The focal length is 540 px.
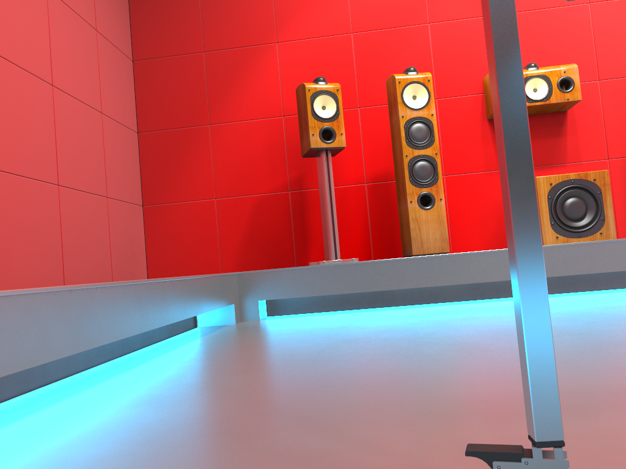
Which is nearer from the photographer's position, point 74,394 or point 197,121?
point 74,394

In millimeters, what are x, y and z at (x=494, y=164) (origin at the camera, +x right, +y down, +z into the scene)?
(1145, -442, 3426)

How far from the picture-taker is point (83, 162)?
9.55ft

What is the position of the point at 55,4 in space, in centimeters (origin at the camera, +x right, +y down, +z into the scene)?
(-132, -118, 278)

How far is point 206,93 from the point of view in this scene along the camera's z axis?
3.64 m

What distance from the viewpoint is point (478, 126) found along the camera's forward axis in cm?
345

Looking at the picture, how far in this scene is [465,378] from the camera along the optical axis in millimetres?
1078

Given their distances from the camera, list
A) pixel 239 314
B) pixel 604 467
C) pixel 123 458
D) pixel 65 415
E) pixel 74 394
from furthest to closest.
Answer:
pixel 239 314 > pixel 74 394 > pixel 65 415 > pixel 123 458 > pixel 604 467

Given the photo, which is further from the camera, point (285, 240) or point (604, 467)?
point (285, 240)

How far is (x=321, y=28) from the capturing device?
11.7 feet

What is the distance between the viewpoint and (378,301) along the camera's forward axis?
2871mm

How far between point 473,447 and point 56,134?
8.78 feet

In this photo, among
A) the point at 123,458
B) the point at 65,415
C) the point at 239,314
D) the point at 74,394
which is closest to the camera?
the point at 123,458

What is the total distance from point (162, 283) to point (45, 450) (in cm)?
94

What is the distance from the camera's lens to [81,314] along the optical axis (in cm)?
124

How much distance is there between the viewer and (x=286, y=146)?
3.57 meters

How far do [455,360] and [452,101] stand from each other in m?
2.55

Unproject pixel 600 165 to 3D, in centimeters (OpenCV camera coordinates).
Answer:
(178, -43, 336)

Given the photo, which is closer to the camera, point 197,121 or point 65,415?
point 65,415

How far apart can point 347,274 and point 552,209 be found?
43.6 inches

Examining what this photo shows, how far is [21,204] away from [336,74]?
208cm

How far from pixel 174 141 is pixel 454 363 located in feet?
9.40

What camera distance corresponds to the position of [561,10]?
343 cm
